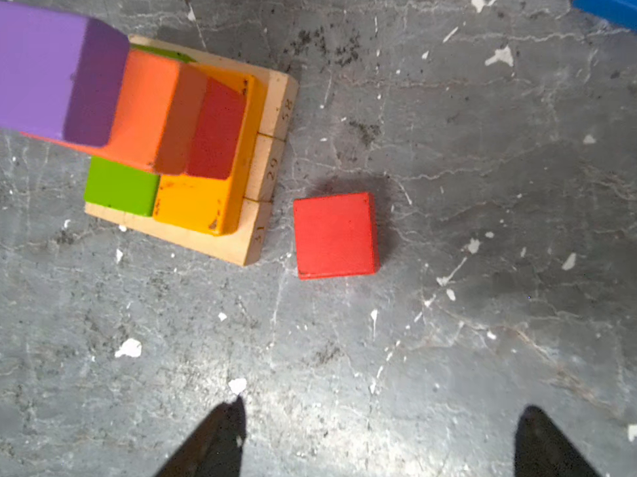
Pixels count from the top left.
**The green bar at column 119, row 185 needs to end up where the red cube at column 333, row 220 is; how far left/right, up/down and forward/back should it go by the camera's axes? [m]**
Right: 0.081 m / down: 0.013 m / forward: 0.002 m

**Please state how far the red cube at column 333, row 220 has to travel left/right, up/down and forward/back, in directions relative to the camera, to get to the purple cube at column 49, row 60. [m]**
Left: 0.063 m / up: 0.043 m / back: 0.062 m

**Does the red cube at column 333, row 220 have a width smaller than 0.02 m?**
No

